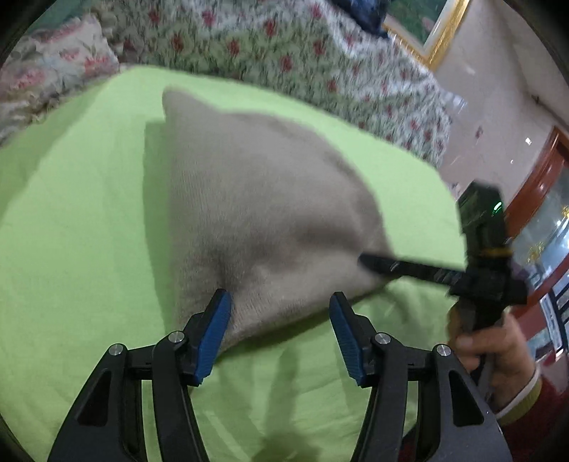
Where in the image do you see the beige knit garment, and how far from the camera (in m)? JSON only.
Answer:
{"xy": [263, 213], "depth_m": 0.147}

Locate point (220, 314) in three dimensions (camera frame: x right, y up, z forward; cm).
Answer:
(-2.9, -3.7, 9.8)

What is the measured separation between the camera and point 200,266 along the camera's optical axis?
122 millimetres

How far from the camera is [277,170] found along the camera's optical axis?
0.175 meters

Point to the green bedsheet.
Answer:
(71,249)

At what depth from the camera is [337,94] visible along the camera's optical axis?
53.0 centimetres

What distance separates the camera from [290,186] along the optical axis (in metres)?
0.171

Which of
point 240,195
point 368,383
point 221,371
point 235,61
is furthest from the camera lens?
point 235,61

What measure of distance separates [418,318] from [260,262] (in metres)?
0.221

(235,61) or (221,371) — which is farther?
(235,61)

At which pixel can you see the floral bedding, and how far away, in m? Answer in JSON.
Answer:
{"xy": [285, 53], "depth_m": 0.415}

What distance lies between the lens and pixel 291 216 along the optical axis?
15.8 cm

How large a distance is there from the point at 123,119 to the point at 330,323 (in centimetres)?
36.8

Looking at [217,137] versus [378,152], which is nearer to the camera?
[217,137]

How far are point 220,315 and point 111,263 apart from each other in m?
0.098

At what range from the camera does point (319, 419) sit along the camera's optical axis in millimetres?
112

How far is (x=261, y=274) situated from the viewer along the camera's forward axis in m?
0.140

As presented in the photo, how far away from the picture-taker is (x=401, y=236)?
330 mm

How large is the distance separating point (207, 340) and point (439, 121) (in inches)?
44.65

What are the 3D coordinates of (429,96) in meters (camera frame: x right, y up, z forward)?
(0.620, 0.594, 0.616)
